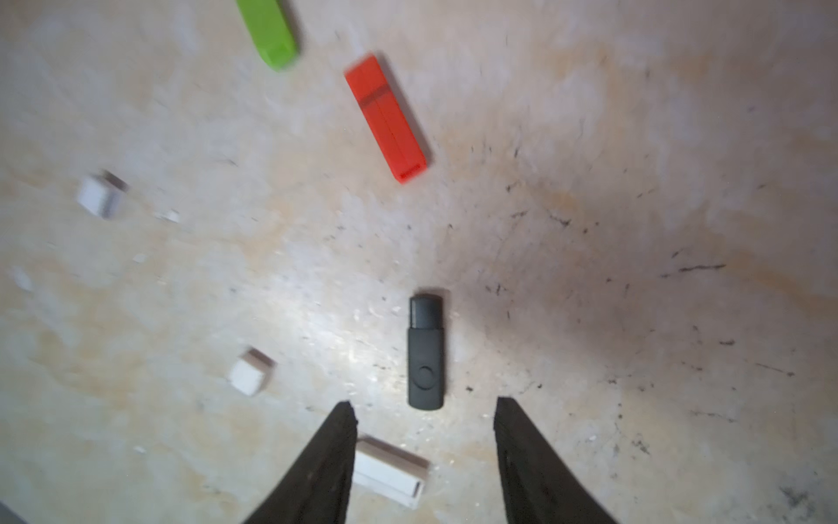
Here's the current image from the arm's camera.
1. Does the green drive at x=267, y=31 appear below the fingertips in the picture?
no
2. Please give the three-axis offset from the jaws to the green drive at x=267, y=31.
7.7 centimeters left / 11.6 centimeters up / 11.0 centimeters forward
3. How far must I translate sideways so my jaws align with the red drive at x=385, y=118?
1.9 centimeters left
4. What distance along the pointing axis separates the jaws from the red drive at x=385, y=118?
9.0 centimeters
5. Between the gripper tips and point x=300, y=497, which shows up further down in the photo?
point x=300, y=497
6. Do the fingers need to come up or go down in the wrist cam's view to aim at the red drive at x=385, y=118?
up
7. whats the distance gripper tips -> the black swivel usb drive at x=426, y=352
5.2 centimeters
